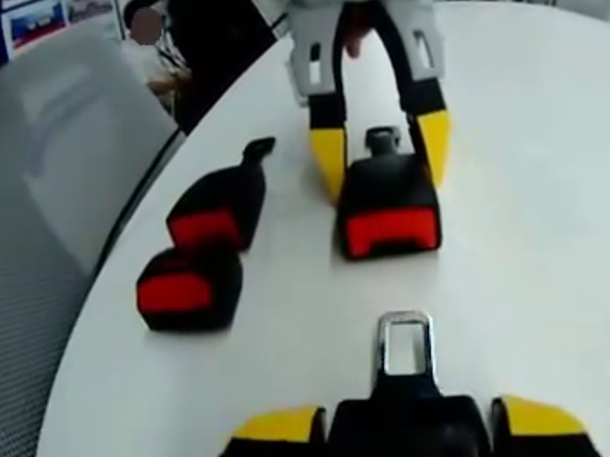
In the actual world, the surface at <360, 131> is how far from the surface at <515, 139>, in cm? 13.3 centimeters
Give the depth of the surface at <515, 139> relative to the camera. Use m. 0.254 meters
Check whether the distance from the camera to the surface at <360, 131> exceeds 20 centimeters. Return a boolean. true
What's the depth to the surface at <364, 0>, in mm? 196 millimeters
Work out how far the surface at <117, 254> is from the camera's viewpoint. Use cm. 25.6 centimeters
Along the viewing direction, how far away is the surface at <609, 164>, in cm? 20.3 centimeters
